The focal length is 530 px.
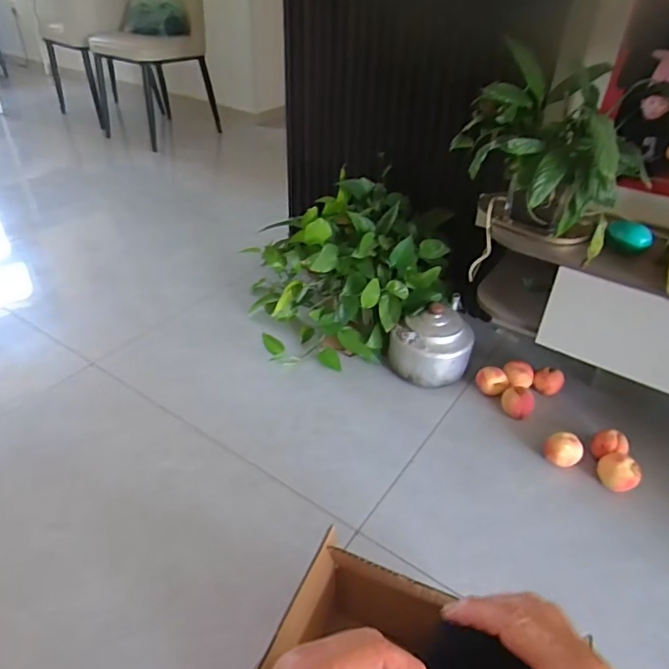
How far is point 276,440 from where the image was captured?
113.2 centimetres

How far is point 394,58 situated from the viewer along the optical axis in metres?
1.332

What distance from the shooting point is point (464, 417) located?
1197 millimetres

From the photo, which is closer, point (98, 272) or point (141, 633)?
point (141, 633)

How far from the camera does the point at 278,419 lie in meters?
1.177

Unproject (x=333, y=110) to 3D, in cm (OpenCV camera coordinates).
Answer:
(-0.2, -62.5, 147.7)

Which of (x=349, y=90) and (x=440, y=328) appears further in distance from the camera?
(x=349, y=90)

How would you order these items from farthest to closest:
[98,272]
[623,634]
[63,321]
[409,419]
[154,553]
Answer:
[98,272]
[63,321]
[409,419]
[154,553]
[623,634]

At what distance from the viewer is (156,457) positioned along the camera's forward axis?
1.106 meters

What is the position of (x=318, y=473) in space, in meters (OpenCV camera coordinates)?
(-0.033, 0.285, 1.070)

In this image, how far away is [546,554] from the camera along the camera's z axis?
0.890 metres

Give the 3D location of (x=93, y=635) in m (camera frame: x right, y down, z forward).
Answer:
(-0.381, 0.476, 0.829)

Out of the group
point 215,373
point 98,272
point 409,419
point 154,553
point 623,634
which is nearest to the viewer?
point 623,634

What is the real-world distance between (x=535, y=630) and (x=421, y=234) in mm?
1140

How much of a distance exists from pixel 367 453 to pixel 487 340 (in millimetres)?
552

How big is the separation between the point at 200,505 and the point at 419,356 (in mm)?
574

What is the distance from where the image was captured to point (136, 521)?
986mm

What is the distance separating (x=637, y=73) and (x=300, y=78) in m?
0.861

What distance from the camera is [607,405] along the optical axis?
130.5cm

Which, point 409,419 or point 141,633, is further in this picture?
point 409,419

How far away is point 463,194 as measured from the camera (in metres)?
1.342

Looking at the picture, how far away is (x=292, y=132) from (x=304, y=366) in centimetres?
73.5

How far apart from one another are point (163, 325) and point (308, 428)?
56.6 cm
